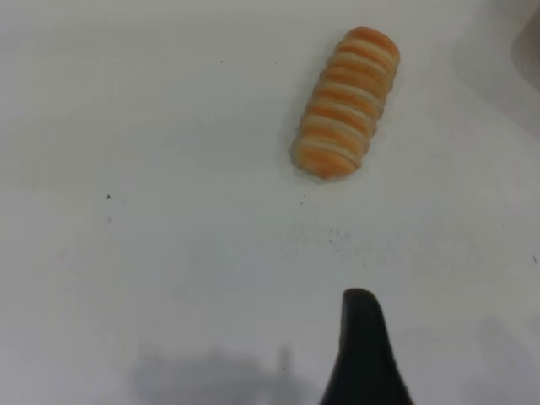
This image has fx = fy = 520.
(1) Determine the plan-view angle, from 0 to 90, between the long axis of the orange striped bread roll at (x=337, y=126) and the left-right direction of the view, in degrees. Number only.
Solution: 67
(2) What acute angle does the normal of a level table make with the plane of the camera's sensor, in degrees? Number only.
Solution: 72
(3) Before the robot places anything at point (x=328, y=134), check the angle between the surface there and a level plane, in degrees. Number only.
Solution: 13
